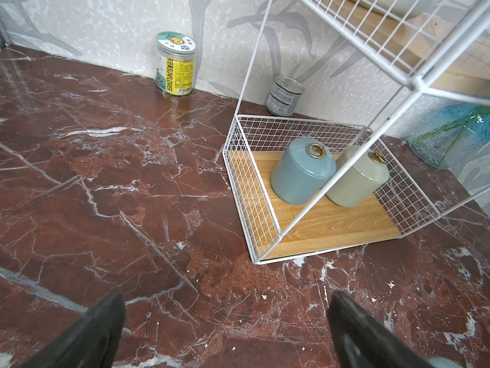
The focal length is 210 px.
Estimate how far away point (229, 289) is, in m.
0.26
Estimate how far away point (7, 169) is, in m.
0.27
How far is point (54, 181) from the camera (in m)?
0.28
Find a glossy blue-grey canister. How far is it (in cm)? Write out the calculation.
Location: (306, 167)
Edges: (278, 195), (323, 145)
Size in pixels = sqrt((323 - 278)**2 + (195 - 145)**2) = 67 px
Actual size ~ 9.8 cm
Distance from the camera = focal length * actual size / size in pixels = 210 * 9.8 / 67 = 30.7 cm
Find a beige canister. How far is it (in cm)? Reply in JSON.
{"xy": [366, 176], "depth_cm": 31.1}
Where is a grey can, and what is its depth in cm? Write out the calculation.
Location: (287, 89)
Edges: (277, 115), (291, 78)
Size in pixels = sqrt((291 - 277)**2 + (115 - 78)**2) = 40 px
Actual size ~ 9.1 cm
Distance from the camera = focal length * actual size / size in pixels = 210 * 9.1 / 40 = 47.8 cm
